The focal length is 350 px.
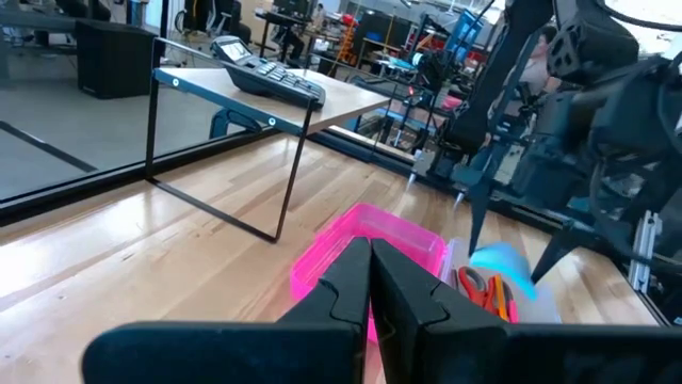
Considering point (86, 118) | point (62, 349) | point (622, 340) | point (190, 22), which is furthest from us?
point (190, 22)

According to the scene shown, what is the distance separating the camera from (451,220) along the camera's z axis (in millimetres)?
636

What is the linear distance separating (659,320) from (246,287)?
613 mm

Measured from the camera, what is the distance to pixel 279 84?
1.324 feet

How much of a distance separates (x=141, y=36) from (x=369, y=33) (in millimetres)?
1994

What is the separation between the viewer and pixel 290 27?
3.44 m

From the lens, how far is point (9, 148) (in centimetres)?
174.6

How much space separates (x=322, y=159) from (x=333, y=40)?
10.089 ft

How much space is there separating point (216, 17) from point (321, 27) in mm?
1175

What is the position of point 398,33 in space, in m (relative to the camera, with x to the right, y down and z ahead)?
(0.518, -1.536, 3.272)

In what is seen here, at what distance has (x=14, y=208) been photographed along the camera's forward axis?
326 millimetres

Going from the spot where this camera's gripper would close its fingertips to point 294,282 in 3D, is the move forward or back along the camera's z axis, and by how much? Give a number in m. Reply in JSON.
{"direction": "forward", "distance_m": 0.224}

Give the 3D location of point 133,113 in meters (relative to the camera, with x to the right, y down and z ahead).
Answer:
(-1.611, -0.624, 2.627)

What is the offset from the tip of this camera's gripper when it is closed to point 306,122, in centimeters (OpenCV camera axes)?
(-4.9, -9.5, 24.9)

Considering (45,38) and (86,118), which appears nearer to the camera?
(86,118)

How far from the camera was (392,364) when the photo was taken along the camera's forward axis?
3.12 inches

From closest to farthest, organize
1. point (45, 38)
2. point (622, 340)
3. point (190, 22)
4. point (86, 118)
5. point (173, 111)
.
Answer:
point (622, 340), point (86, 118), point (173, 111), point (45, 38), point (190, 22)

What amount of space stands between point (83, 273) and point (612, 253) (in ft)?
2.83

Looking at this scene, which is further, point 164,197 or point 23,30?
point 23,30

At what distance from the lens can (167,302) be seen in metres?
0.30

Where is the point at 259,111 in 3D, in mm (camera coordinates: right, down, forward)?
(-90, -89, 367)

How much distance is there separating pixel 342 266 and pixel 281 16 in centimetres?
386.4

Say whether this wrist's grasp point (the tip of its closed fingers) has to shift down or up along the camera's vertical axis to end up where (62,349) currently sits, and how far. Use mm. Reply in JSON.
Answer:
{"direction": "down", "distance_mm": 88}

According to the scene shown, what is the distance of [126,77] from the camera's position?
279.0cm

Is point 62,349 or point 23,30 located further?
point 23,30

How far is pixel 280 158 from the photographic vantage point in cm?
66.0

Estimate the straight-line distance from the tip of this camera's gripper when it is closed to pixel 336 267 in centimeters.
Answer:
3.0
